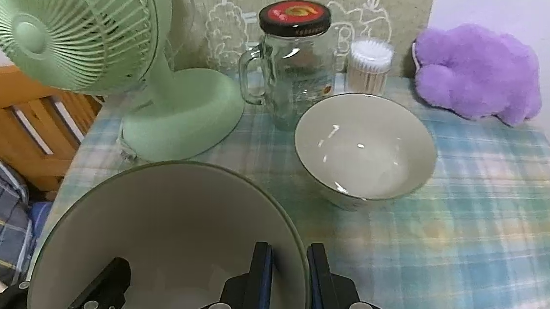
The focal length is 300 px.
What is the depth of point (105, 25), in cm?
16.4
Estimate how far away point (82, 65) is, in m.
0.189
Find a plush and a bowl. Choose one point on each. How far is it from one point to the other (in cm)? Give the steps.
Plush: at (475, 72), depth ~ 32.4 cm
Bowl: at (366, 151), depth ~ 30.5 cm
Gap across the image ~ 19.9 cm
Depth gap = 32.4 - 30.5 = 1.9 cm
Total distance = sqrt(gap across the image**2 + depth gap**2) = sqrt(19.9**2 + 1.9**2) = 20.0 cm
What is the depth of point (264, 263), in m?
0.104
